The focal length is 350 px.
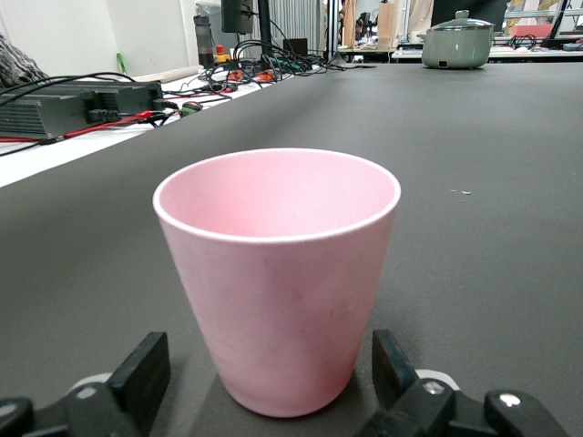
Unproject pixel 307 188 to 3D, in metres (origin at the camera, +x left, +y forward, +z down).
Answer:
(-0.005, 0.145, -0.014)

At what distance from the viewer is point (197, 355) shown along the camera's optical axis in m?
0.156

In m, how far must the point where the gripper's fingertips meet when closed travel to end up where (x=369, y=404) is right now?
0.050

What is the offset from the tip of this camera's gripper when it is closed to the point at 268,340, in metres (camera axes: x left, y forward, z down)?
(-0.003, -0.063, -0.029)

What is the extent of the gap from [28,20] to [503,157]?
2.623 meters

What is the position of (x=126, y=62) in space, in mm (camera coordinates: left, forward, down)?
(1285, 2674, -1224)

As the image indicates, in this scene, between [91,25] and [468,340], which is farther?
[91,25]

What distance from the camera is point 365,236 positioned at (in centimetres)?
8.8

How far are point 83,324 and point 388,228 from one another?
16.0 centimetres

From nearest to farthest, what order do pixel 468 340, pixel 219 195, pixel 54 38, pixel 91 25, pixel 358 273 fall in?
pixel 358 273
pixel 219 195
pixel 468 340
pixel 54 38
pixel 91 25

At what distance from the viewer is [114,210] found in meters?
0.292

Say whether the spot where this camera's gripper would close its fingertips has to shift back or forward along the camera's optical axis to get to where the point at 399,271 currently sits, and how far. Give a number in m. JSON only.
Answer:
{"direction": "forward", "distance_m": 0.042}

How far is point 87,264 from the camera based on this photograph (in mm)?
222

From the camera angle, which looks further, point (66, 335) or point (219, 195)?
point (66, 335)

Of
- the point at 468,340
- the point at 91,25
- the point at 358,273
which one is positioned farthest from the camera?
the point at 91,25

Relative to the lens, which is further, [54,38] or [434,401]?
[54,38]

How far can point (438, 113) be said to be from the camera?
1.976 ft

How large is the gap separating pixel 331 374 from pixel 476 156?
1.175 ft

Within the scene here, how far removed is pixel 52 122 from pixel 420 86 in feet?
2.715

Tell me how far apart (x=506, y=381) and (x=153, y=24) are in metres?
2.984

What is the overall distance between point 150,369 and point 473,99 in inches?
30.65

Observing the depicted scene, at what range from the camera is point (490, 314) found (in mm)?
173

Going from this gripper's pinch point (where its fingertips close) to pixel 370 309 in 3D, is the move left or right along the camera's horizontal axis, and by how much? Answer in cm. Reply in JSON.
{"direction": "right", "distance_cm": 3.6}

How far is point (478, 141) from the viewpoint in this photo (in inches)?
17.42

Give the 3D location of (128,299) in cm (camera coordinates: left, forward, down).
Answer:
(9.0, 19.0, 4.2)

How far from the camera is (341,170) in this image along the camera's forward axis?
0.450ft

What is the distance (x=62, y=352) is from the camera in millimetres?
159
